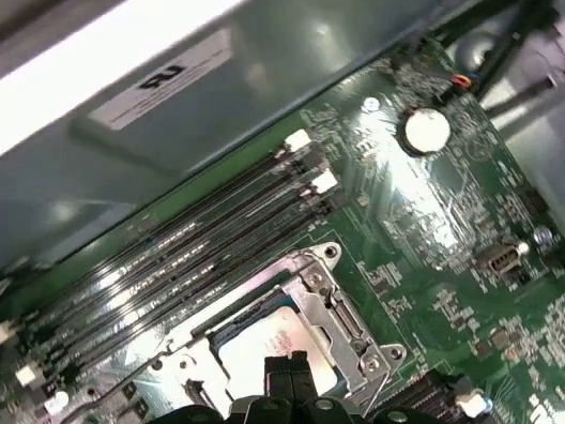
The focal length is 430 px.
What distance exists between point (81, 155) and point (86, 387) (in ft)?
0.463

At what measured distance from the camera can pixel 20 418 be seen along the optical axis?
18.6 centimetres

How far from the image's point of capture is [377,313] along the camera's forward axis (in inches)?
7.76

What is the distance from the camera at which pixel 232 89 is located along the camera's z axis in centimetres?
11.2

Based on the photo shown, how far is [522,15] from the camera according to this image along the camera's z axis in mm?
209

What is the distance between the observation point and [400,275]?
7.79 inches

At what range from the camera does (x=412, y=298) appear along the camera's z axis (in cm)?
19.8

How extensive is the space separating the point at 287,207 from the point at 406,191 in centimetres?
5.6

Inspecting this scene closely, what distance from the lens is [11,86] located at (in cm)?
4.2

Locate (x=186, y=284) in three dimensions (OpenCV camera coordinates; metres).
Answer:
(-0.043, 0.032, 0.190)

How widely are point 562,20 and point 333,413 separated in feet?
0.709

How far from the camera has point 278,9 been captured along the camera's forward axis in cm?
8.3

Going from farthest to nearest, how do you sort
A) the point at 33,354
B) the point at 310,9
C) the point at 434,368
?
the point at 434,368 > the point at 33,354 > the point at 310,9

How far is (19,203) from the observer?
0.098 meters

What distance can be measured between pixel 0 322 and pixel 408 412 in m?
0.176

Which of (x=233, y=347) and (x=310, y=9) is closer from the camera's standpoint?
(x=310, y=9)

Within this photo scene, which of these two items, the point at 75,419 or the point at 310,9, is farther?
the point at 75,419

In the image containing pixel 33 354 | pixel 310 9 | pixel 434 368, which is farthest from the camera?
pixel 434 368

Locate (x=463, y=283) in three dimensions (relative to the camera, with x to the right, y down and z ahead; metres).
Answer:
(0.084, 0.033, 0.200)

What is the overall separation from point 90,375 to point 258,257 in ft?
0.305

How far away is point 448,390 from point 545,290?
6.7 centimetres

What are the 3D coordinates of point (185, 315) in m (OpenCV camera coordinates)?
(-0.044, 0.046, 0.190)
